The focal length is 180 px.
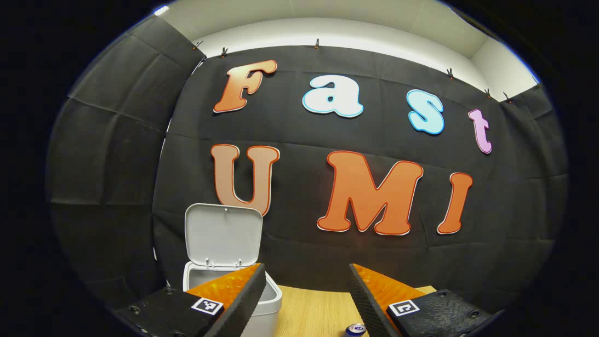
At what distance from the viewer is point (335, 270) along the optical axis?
1.984 feet

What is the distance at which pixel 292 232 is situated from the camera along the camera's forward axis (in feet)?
2.095

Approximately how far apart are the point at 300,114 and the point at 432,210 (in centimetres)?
68.7

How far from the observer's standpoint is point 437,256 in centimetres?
50.9

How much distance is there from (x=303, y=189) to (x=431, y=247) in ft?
2.086

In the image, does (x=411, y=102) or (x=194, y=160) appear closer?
(x=411, y=102)

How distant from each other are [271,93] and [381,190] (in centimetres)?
64.3

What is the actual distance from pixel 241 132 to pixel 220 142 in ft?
0.370

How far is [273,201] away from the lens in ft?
2.146

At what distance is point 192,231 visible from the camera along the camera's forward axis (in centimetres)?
35.4

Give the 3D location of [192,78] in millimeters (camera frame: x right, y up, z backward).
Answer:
(-648, 634, -779)

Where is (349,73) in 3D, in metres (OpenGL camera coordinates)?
(0.218, 0.493, -0.659)

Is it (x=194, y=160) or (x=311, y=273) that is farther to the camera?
(x=194, y=160)

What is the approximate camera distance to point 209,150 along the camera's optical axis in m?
0.725

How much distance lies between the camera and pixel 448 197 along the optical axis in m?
0.518

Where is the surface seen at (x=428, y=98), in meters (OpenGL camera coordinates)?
(0.570, 0.377, -0.573)

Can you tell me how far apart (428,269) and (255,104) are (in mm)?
1177

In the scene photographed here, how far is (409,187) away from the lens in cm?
55.2

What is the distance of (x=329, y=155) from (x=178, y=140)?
70.4 centimetres

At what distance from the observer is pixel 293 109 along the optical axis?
68.4cm
